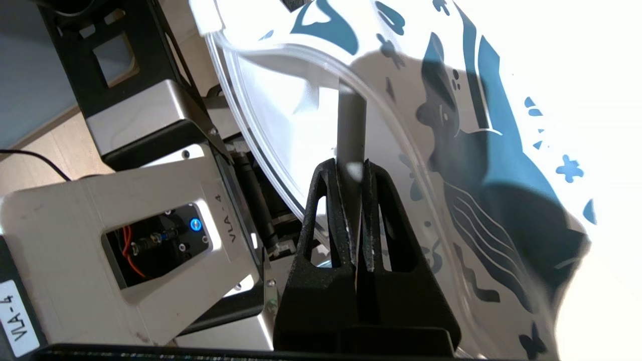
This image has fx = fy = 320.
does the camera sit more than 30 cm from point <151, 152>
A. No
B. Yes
B. Yes

